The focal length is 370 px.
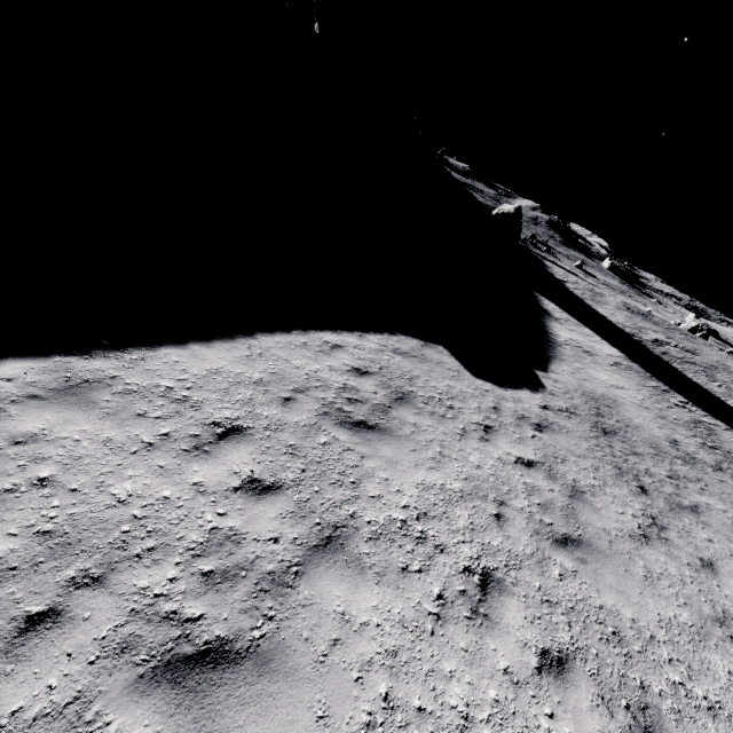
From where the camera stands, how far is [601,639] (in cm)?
489

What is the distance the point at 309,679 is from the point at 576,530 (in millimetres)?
5508

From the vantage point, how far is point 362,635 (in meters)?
3.79

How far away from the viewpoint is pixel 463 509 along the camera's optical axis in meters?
5.96

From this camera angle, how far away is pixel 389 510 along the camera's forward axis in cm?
537

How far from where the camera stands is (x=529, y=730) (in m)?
3.63

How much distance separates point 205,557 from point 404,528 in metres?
2.61

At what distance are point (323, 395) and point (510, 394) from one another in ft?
21.4

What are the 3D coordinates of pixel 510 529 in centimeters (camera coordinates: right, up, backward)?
(235, -266, -598)

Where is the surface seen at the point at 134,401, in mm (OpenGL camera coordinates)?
(-3352, -505, -5297)

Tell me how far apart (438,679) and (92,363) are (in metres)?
6.20

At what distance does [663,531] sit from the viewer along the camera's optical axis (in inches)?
312

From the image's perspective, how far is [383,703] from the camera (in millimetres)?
3359

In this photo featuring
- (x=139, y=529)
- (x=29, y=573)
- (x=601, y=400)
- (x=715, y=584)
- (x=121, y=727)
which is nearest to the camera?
(x=121, y=727)

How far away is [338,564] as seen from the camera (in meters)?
4.36

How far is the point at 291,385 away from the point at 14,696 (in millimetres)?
4953

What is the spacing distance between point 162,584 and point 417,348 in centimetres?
883

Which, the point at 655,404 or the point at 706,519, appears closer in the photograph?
the point at 706,519

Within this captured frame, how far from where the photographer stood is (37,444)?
13.9 feet

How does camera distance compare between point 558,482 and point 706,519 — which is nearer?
point 558,482

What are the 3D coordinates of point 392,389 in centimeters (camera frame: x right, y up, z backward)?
(59, -54, -836)

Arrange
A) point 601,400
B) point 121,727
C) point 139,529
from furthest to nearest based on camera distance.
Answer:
point 601,400 → point 139,529 → point 121,727

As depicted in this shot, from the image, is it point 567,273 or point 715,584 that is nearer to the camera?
point 715,584
